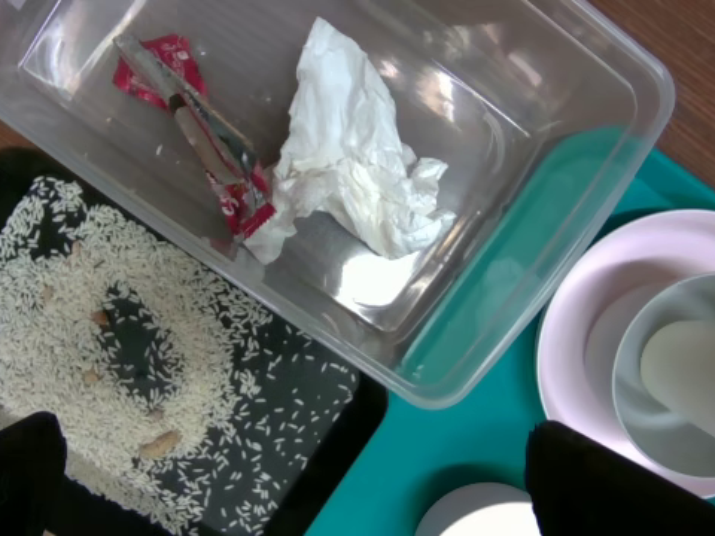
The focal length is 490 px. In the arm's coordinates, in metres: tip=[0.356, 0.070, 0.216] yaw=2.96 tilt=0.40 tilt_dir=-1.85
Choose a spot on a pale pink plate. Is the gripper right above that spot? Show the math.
Pale pink plate: pixel (678, 244)
Where the gripper would land: (285, 329)
Error right in the image ≈ 0.255 m
Error up in the image ≈ 0.039 m
Image right, in the arm's axes = (cos(yaw), sin(yaw)) = (cos(2.96), sin(2.96)) = (-0.984, 0.181)
Image up, in the arm's axes = (-sin(yaw), cos(yaw)) = (-0.181, -0.984)
Move = error right * image right + error up * image up = 0.255 * (-0.984, 0.181) + 0.039 * (-0.181, -0.984) = (-0.258, 0.008) m
New position = tip + move = (0.356, 0.070) + (-0.258, 0.008) = (0.098, 0.078) m
Distance to move = sqrt((-0.258)^2 + 0.008^2) = 0.258 m
Lined up (within 0.02 m)? 0.258 >= 0.02, so no
